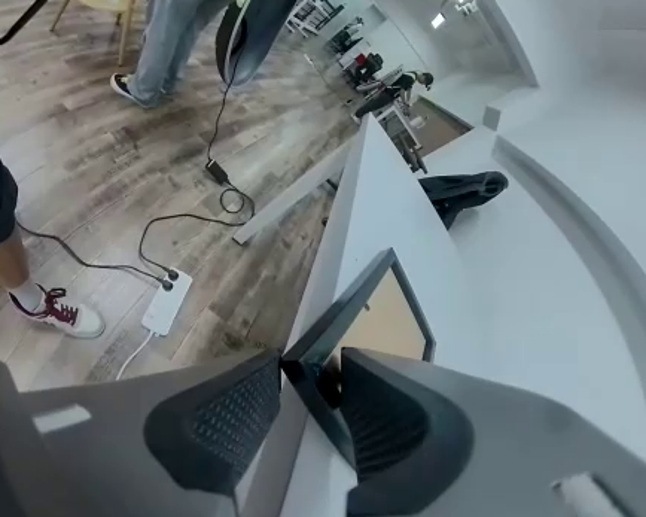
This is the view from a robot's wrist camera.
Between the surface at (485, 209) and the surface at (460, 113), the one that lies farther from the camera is the surface at (460, 113).
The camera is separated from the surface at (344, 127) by 2.88 m.
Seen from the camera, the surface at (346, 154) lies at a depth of 0.69 m.
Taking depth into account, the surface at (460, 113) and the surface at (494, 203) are 2.40 m apart.
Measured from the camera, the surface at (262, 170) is 1.29 m away.
